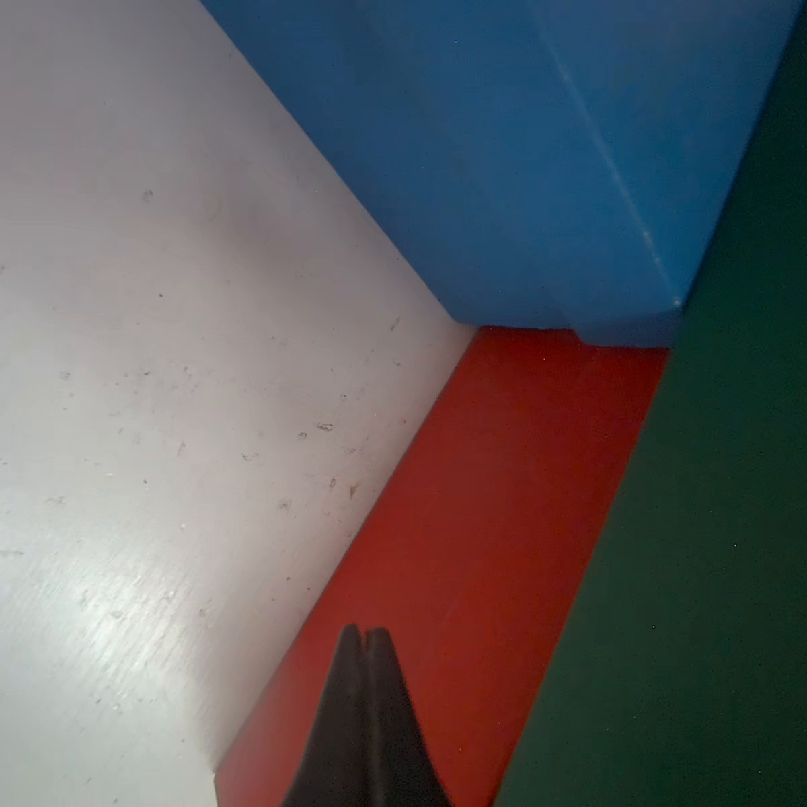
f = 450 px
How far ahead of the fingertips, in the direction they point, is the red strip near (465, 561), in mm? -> It's 61 mm.
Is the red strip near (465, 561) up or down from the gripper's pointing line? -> Move the gripper down.
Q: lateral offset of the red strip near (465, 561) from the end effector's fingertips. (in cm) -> About 4.0 cm right, I think.
